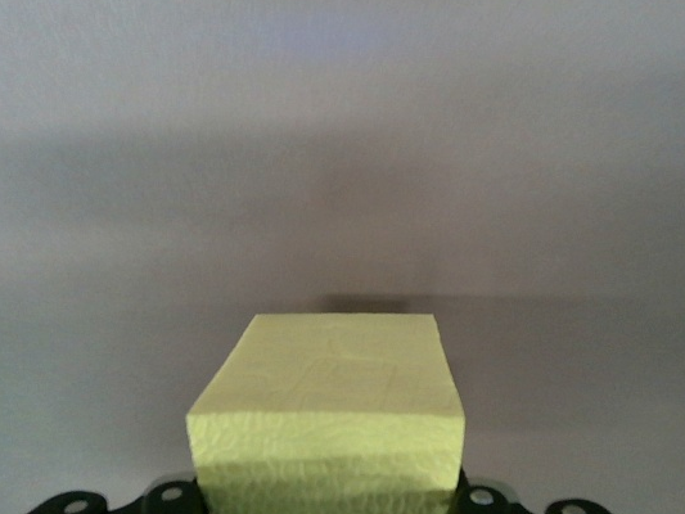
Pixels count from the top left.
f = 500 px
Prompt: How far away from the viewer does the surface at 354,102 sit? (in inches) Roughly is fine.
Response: 6 in.

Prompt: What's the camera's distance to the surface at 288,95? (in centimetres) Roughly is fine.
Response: 16 cm.

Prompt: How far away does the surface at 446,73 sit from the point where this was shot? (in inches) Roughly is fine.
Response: 6 in.

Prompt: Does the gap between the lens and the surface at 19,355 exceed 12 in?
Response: No.

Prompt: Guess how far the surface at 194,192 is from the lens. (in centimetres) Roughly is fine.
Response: 18 cm.

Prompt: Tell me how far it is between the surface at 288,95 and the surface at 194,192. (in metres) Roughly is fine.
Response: 0.05 m.

